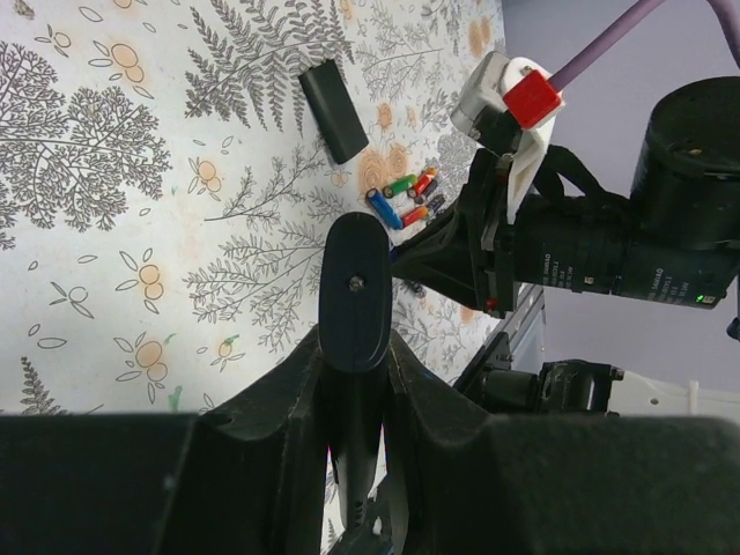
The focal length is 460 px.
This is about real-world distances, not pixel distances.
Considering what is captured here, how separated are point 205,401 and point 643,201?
239 millimetres

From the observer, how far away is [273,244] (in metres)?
0.269

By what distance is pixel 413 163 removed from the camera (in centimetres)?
40.4

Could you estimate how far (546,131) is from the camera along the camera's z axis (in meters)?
0.214

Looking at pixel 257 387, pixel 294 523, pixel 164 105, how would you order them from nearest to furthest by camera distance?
1. pixel 294 523
2. pixel 257 387
3. pixel 164 105

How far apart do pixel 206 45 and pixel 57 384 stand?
0.569 ft

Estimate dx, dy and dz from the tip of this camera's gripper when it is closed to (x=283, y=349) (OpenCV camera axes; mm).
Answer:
(-46, 24, 128)

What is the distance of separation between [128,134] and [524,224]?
0.210m

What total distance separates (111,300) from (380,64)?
27.3cm

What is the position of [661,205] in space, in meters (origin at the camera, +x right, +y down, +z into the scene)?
(0.138, -0.035, 0.205)

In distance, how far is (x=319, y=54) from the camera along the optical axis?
298 mm

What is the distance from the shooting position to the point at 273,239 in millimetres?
269

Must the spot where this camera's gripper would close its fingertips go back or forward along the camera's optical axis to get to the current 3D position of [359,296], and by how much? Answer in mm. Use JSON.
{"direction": "back", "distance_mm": 61}

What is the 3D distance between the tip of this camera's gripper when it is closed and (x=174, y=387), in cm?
11.7

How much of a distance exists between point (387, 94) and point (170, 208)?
0.729 feet

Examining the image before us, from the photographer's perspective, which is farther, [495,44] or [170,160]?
[495,44]

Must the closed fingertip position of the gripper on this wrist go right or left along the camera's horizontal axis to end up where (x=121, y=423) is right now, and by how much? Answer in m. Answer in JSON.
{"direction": "left", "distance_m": 0.017}

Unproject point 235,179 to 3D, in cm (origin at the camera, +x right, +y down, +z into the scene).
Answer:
(-6.8, -5.5, 24.5)

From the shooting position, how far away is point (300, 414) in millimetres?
76

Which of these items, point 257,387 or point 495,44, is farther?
point 495,44

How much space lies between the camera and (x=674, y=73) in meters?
0.550

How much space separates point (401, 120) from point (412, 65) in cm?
5.6

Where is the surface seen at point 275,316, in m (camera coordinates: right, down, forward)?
(-0.051, 0.021, 0.272)

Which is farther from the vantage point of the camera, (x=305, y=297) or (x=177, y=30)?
(x=305, y=297)

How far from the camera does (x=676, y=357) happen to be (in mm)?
689

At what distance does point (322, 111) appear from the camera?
29.4 cm

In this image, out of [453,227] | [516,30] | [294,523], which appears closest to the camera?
[294,523]
